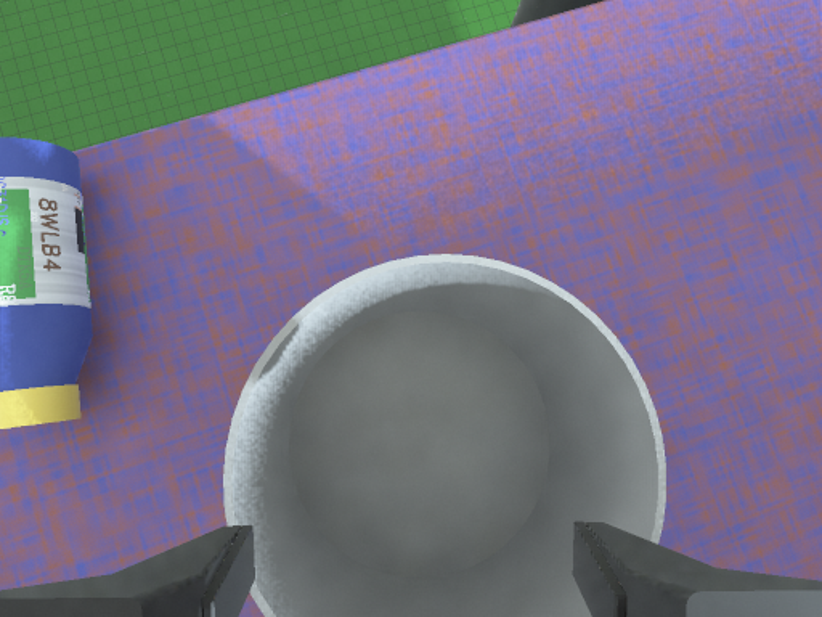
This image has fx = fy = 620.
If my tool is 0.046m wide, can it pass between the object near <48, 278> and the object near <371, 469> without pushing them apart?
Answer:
yep
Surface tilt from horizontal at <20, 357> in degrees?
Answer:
~27°
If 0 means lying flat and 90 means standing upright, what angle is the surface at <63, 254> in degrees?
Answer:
~63°
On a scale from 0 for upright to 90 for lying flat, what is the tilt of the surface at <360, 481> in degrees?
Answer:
~90°
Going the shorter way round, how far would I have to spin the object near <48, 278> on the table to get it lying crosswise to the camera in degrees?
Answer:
~82°
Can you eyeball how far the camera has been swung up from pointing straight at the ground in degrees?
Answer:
~8°
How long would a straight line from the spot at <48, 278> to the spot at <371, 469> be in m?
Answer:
~0.144m
